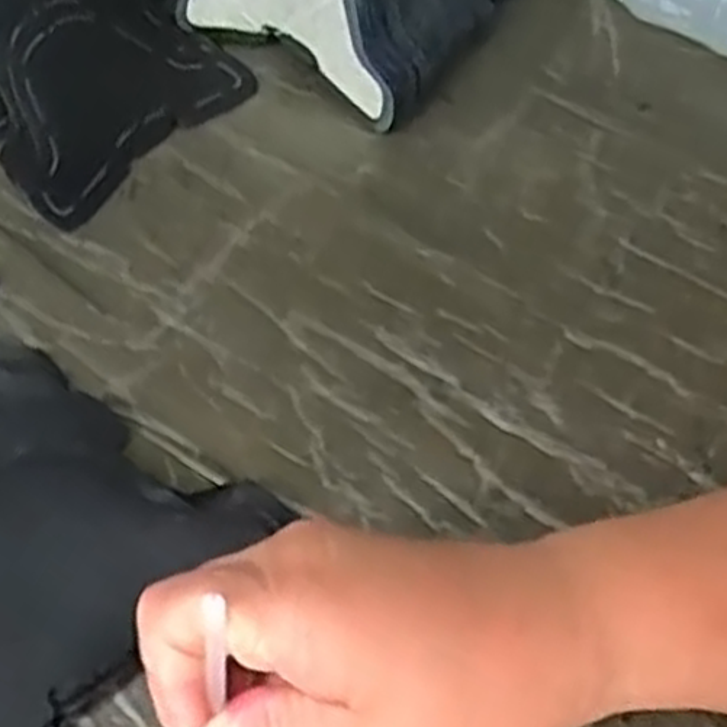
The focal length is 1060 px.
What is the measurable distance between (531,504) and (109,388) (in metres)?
0.17

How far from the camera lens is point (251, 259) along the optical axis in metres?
0.47

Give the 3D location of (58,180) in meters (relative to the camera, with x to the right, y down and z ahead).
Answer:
(-0.138, -0.082, 0.471)

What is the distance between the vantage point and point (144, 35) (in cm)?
51.9

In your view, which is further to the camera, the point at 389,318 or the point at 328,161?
the point at 328,161

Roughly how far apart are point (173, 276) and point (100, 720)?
7.38 inches

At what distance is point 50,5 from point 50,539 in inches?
10.42

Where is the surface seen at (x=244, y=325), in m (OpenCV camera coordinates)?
(-0.050, -0.016, 0.447)

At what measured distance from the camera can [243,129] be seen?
51.7 cm

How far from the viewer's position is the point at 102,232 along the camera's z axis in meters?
0.47

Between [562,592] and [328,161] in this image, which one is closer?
[562,592]

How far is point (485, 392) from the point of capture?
0.44 m

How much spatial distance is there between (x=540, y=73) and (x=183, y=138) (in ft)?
0.64

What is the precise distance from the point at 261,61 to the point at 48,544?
28.3cm

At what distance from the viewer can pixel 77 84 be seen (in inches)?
19.20

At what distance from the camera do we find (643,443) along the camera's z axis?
43.2 cm

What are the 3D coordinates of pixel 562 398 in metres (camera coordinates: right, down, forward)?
(0.081, 0.014, 0.440)

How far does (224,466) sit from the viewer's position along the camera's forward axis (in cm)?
41.2

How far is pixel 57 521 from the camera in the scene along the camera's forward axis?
1.220 ft

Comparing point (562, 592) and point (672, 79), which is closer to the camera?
point (562, 592)

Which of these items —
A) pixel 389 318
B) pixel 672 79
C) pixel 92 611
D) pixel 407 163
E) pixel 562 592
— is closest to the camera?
pixel 562 592

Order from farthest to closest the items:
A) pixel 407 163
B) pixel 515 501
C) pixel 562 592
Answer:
pixel 407 163 → pixel 515 501 → pixel 562 592

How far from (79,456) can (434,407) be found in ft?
0.46
